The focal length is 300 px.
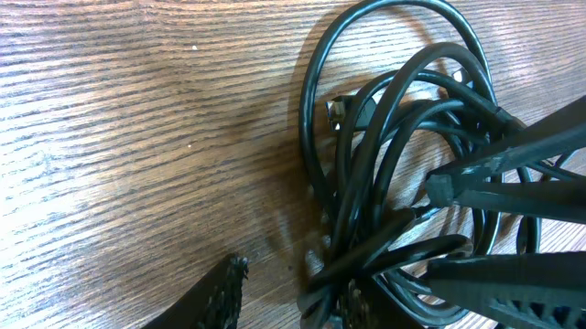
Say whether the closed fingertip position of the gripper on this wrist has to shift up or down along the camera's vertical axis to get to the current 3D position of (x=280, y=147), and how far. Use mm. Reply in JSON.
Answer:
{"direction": "up", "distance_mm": 41}

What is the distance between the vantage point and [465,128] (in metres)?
0.154

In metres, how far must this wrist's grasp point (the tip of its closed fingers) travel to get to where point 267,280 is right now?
0.027

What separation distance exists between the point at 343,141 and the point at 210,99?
0.172 feet

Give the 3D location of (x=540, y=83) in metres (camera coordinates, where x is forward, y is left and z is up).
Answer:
(0.215, -0.181, 0.060)

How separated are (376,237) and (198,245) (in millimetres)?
61

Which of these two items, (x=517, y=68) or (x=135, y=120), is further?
(x=517, y=68)

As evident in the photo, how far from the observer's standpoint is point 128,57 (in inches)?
3.53

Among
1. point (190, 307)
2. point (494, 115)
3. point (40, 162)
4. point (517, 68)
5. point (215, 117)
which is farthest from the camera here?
point (517, 68)

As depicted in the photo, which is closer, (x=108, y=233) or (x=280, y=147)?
(x=108, y=233)

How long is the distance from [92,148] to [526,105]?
25.8 cm

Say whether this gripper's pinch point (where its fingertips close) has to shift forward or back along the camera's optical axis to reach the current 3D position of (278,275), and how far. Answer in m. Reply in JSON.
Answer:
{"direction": "forward", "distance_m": 0.025}

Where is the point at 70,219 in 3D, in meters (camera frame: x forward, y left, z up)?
(0.085, 0.065, -0.016)

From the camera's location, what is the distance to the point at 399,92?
10.1cm

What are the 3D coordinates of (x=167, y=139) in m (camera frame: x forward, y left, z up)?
(0.097, 0.041, 0.008)

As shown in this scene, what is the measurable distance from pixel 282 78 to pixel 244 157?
34mm

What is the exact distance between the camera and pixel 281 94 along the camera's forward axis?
0.378 ft

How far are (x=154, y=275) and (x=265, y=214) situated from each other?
0.043 meters

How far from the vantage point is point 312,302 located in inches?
4.24

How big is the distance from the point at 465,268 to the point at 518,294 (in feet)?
0.047

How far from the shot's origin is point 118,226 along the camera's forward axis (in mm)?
91

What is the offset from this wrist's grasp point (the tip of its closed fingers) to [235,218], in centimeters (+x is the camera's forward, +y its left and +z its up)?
(1.4, 2.0, 1.4)

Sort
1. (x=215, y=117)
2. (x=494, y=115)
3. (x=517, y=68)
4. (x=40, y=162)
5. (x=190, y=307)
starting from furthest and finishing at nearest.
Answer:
1. (x=517, y=68)
2. (x=494, y=115)
3. (x=215, y=117)
4. (x=40, y=162)
5. (x=190, y=307)

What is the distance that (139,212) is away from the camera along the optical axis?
0.094 meters

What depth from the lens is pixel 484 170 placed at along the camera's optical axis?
10.8 centimetres

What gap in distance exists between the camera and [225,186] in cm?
10.7

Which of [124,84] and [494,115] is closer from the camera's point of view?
[124,84]
